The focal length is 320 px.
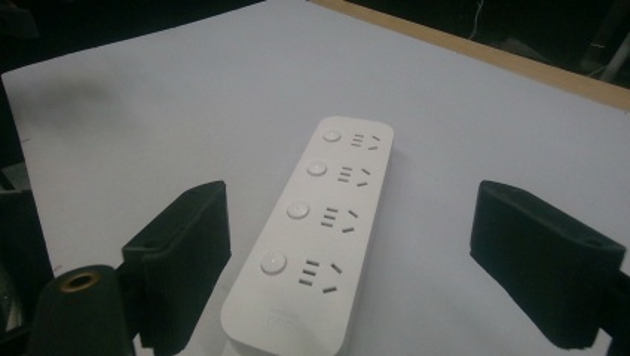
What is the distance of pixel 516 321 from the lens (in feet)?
0.639

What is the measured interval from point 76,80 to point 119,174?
9.16 inches

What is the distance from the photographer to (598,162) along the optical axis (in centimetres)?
29.5

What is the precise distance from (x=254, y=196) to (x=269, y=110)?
132mm

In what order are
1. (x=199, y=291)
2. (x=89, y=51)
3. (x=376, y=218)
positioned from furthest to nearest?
(x=89, y=51) → (x=376, y=218) → (x=199, y=291)

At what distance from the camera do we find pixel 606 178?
280 mm

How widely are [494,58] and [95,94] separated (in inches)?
20.99

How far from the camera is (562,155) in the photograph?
303 millimetres

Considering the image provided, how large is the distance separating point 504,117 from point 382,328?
0.275 meters

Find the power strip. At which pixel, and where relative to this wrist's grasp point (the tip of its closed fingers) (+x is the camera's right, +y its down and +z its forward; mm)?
(320, 223), offset (-5, 23, 98)

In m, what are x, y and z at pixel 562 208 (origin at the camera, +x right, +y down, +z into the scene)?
(0.199, 0.025, 0.257)

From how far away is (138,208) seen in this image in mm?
266

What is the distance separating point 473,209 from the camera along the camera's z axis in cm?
25.8

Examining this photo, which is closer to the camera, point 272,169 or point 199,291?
point 199,291

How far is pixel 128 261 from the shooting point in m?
0.063

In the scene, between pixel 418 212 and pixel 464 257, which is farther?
pixel 418 212

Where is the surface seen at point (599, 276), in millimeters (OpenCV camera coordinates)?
(57, 20, 64)

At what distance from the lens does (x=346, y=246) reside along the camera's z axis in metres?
0.197
